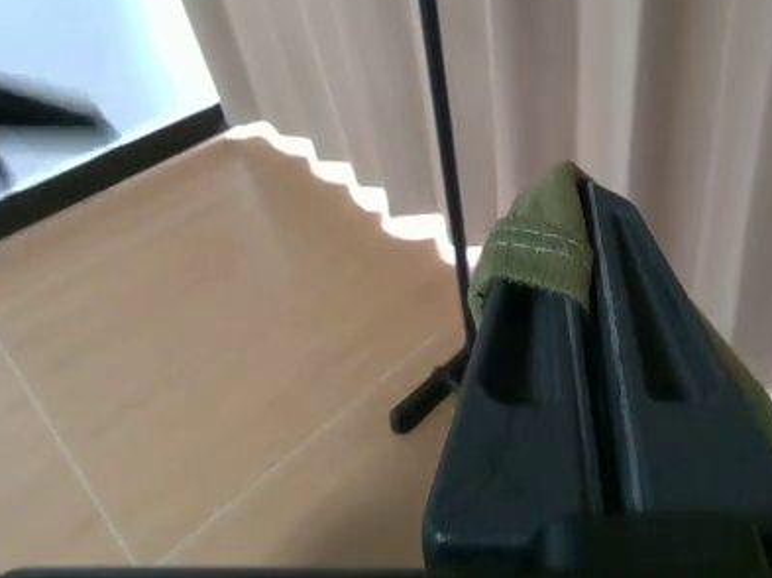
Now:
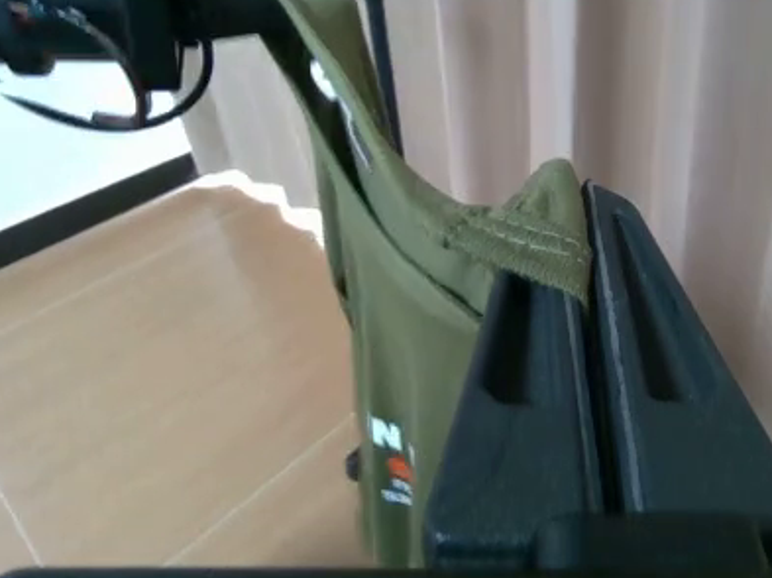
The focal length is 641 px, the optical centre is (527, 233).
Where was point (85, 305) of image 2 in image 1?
[126, 258]
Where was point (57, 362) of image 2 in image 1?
[103, 314]
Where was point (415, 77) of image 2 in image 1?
[459, 26]
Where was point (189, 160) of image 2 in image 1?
[219, 111]
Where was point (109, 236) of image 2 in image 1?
[145, 188]
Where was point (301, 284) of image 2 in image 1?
[338, 237]
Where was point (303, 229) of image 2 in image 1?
[332, 181]
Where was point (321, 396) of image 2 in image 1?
[363, 350]
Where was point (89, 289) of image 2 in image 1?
[129, 242]
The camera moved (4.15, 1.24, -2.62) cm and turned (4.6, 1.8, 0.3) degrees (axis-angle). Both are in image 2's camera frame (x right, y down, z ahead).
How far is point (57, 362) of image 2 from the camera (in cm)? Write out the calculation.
Match in image 1: (103, 314)
Lens distortion: too large to triangulate
Depth by eye ≈ 131.5 cm
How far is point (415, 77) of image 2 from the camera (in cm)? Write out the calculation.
Match in image 1: (459, 26)
Lens distortion: small
Without the rotation = (459, 26) rotated by (-4.6, -1.8, -0.3) degrees = (439, 81)
Shift in x = 439 - 415 = 24 px
Pixels from centre = 439 - 527 = -88 px
Depth = (focal length * move right - pixels from centre * move ahead) / shift = (641 * 4.15 - (-88) * (-2.62)) / 24 = (2660.15 - 230.56) / 24 = 2429.59 / 24 = 101.2 cm
